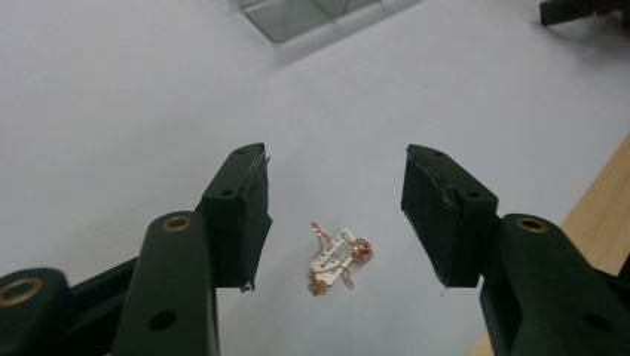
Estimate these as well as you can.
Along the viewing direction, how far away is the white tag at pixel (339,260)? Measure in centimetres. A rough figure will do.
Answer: About 17cm.
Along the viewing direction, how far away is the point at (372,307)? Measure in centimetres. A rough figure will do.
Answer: About 17cm.
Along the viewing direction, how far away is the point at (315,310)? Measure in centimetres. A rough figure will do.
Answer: About 16cm.
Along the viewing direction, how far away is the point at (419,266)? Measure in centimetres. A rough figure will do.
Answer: About 18cm.
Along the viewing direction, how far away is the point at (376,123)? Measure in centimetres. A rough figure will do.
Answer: About 23cm.
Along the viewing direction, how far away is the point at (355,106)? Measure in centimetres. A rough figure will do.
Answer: About 23cm.
